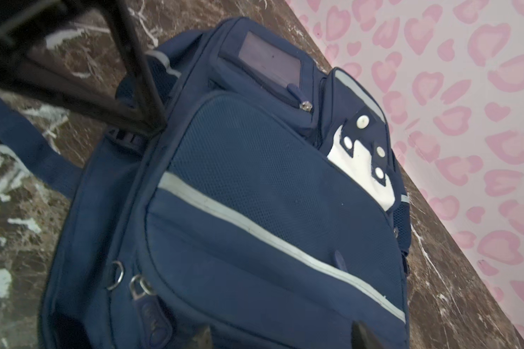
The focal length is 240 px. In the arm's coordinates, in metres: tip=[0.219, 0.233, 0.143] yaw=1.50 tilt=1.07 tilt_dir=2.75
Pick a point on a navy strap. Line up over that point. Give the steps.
Navy strap: pixel (8, 126)
Where the gripper would land: (234, 320)
Gap right in the picture ≈ -0.171 m
Gap up in the picture ≈ 0.134 m
Picture right, in the arm's axes = (cos(yaw), sin(yaw)) = (cos(1.50), sin(1.50)) = (0.071, 0.997)
Picture up, in the arm's axes = (-sin(yaw), cos(yaw)) = (-0.997, 0.071)
Move = gap right × picture right + gap up × picture up = -0.171 × (0.071, 0.997) + 0.134 × (-0.997, 0.071) = (-0.146, -0.161) m
New position = tip + move = (0.219, 0.233) + (-0.146, -0.161) = (0.073, 0.072) m
Distance to move = √((-0.146)² + (-0.161)²) = 0.217 m
Lined up before the move (within 0.02 m)? 0.217 ≥ 0.02, so no
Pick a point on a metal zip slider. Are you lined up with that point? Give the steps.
Metal zip slider: pixel (154, 324)
Where the gripper would land: (234, 320)
Gap right in the picture ≈ -0.039 m
Gap up in the picture ≈ -0.002 m
Picture right, in the arm's axes = (cos(yaw), sin(yaw)) = (cos(1.50), sin(1.50)) = (0.071, 0.997)
Picture up, in the arm's axes = (-sin(yaw), cos(yaw)) = (-0.997, 0.071)
Move = gap right × picture right + gap up × picture up = -0.039 × (0.071, 0.997) + (-0.002) × (-0.997, 0.071) = (-0.001, -0.039) m
New position = tip + move = (0.219, 0.233) + (-0.001, -0.039) = (0.218, 0.194) m
Distance to move = √((-0.001)² + (-0.039)²) = 0.039 m
Lined up (within 0.02 m)? 0.039 ≥ 0.02, so no
